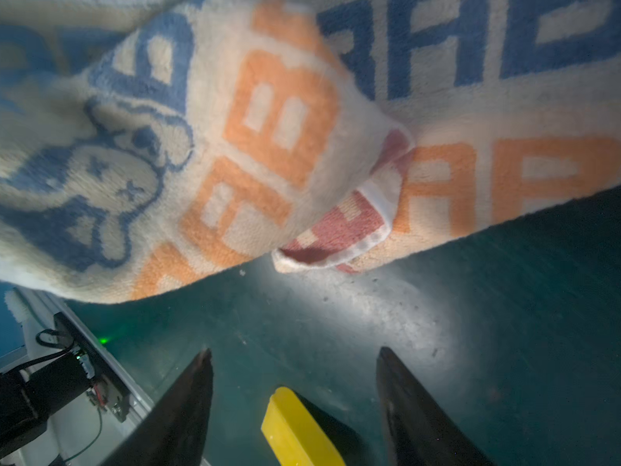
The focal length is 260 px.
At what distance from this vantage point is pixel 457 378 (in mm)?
155

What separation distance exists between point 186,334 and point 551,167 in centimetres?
29.6

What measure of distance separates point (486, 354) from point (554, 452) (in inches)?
2.05

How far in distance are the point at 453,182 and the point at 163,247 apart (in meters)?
0.128

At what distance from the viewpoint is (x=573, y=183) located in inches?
4.17

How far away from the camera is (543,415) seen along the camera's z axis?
5.61 inches

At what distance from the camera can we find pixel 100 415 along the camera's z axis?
43.3cm

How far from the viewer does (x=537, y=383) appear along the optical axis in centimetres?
13.9

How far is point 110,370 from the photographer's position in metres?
0.369

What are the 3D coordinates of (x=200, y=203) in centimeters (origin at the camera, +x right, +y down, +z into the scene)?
(-4.6, -1.2, 10.3)

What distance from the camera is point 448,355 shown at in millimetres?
154

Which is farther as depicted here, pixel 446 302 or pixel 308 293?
pixel 308 293

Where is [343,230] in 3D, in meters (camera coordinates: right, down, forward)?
(0.017, -0.002, 0.142)

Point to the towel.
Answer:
[277, 120]

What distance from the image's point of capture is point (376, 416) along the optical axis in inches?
7.34

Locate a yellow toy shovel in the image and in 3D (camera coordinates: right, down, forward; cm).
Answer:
(297, 431), at (-1.1, 13.6, 20.1)

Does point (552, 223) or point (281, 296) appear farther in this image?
point (281, 296)

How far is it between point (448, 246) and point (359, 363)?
0.304 feet
